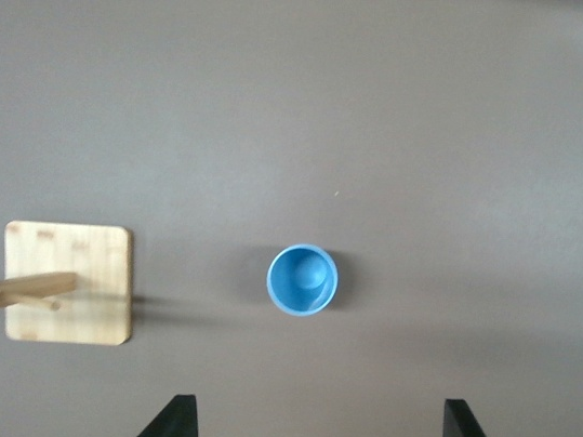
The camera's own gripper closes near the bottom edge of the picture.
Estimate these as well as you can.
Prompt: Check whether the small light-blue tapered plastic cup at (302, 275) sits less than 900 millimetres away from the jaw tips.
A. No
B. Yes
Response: B

